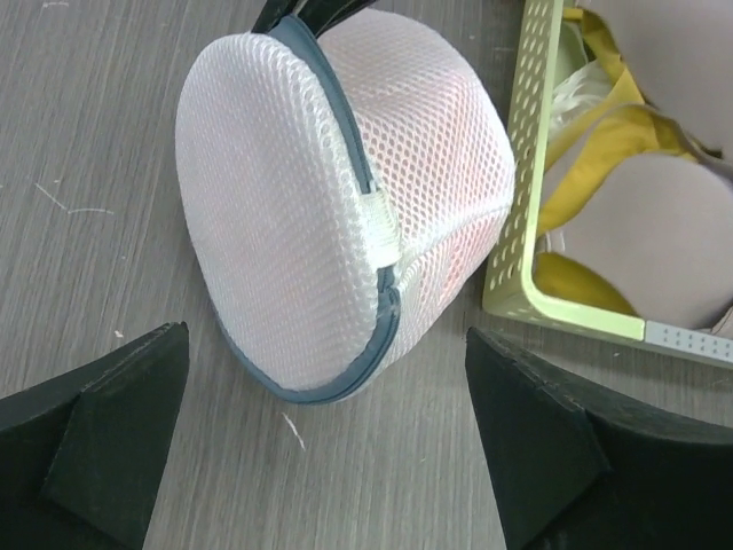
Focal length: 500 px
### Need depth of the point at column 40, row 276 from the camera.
0.297 metres

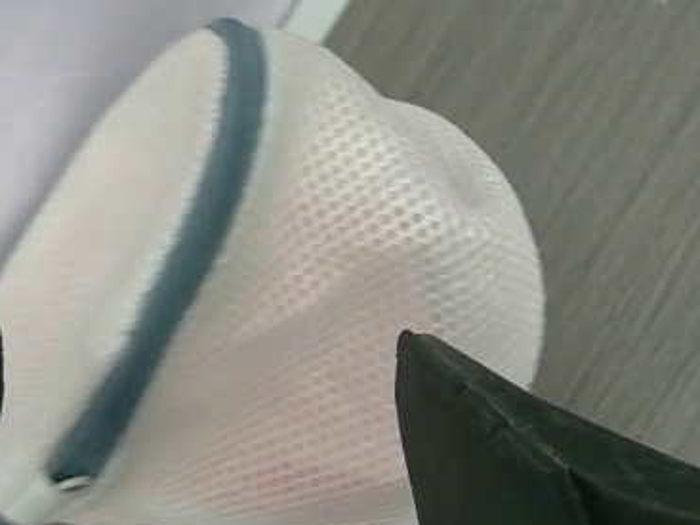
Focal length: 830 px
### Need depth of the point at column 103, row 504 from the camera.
0.209 metres

